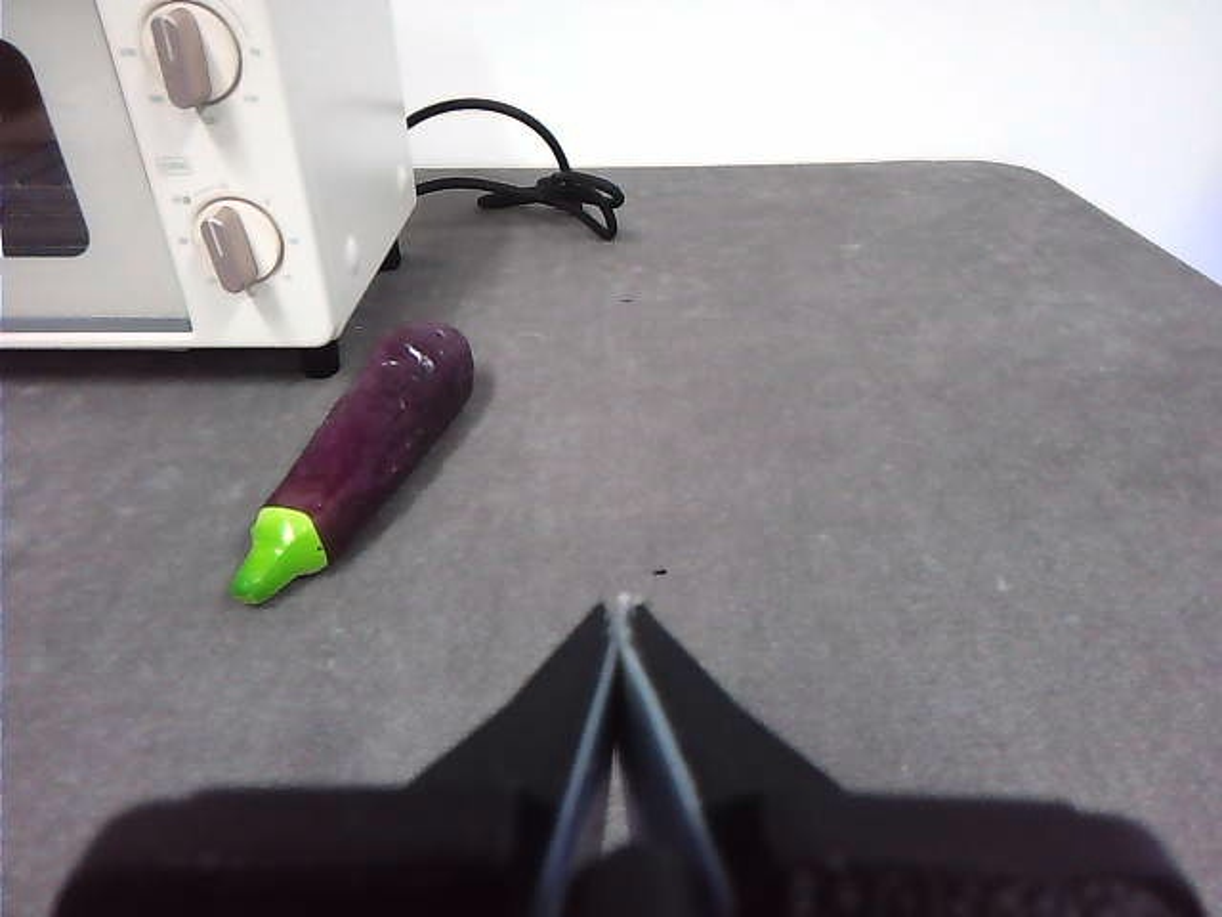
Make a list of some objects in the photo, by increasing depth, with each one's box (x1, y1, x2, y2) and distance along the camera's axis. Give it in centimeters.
1. white toaster oven: [0, 0, 416, 348]; 35.4 cm
2. purple eggplant: [231, 325, 474, 604]; 36.1 cm
3. black power cord: [407, 97, 624, 241]; 60.0 cm

